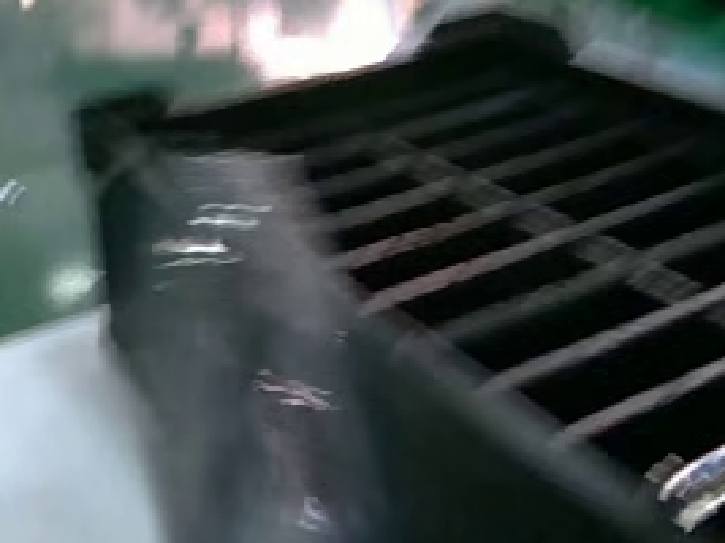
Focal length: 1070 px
Question: How far does the camera sit from pixel (1, 131)? Tell me briefly.
Answer: I'd estimate 3.225 meters.

Question: What's the camera depth reading for pixel (457, 139)? Tell me briefly.
Answer: About 0.671 meters from the camera.

Question: I wonder if pixel (229, 109) is further away from the camera than pixel (666, 302). (Y/N)
Answer: Y

Question: the depth at pixel (718, 261)? Tell me briefly.
Answer: Pixel (718, 261) sits about 0.545 meters away.

Question: Distance of pixel (718, 261) relative to pixel (639, 343)? Tell me briefly.
Answer: approx 0.099 meters

